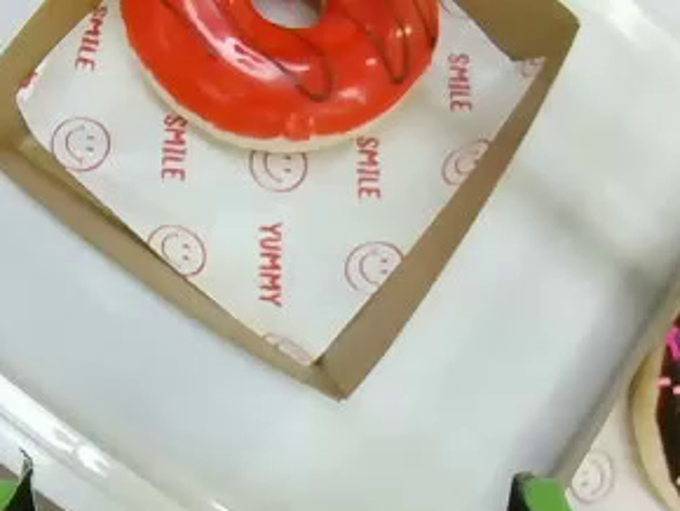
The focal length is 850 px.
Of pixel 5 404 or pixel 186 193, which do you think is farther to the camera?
pixel 186 193

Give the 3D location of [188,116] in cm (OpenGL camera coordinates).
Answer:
(-4.2, 3.9, -23.1)

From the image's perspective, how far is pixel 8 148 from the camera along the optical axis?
8.64 inches

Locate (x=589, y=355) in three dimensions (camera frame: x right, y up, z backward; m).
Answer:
(0.081, -0.032, -0.266)

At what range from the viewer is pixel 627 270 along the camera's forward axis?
274mm

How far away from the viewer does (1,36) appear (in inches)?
9.29

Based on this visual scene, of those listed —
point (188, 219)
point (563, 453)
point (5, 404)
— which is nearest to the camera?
point (5, 404)

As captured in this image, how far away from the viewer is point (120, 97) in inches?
9.21

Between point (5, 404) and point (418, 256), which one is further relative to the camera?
point (418, 256)

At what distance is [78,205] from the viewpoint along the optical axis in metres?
0.23

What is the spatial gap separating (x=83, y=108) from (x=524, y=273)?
5.63 inches

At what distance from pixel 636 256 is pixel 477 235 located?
0.193 ft

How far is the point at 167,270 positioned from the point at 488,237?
0.10 m

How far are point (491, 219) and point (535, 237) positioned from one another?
16 mm

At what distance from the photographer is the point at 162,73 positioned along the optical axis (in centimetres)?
22.5

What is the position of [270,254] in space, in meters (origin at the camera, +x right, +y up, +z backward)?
(-0.020, 0.000, -0.242)

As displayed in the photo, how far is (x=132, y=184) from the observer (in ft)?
0.77

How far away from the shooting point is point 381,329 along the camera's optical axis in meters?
0.24

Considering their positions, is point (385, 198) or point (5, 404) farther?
point (385, 198)

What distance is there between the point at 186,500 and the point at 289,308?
0.06m

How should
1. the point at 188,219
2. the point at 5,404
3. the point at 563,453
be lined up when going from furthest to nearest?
1. the point at 563,453
2. the point at 188,219
3. the point at 5,404

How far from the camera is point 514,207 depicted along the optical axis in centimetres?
26.8

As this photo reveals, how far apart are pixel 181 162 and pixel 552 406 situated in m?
0.14
